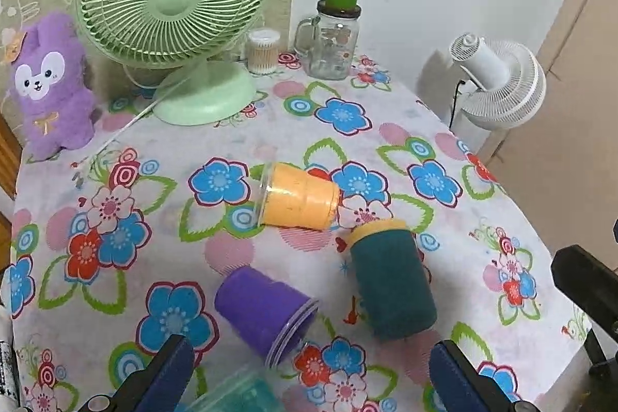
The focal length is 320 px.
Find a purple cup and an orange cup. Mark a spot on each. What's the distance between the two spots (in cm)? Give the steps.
Purple cup: at (267, 313), depth ≈ 23.9 cm
Orange cup: at (296, 196), depth ≈ 30.1 cm
Gap in the image plane ≈ 10.1 cm
Depth gap = 30.1 - 23.9 = 6.2 cm
Straight-line distance = √(gap in the image plane² + depth gap²) = √(10.1² + 6.2²) = 11.9 cm
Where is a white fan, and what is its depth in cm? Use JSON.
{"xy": [505, 70], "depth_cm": 60.2}
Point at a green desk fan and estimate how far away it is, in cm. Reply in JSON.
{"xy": [152, 17], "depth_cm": 22.4}
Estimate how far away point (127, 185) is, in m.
0.358
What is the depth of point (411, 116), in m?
0.479
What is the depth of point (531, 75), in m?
0.556
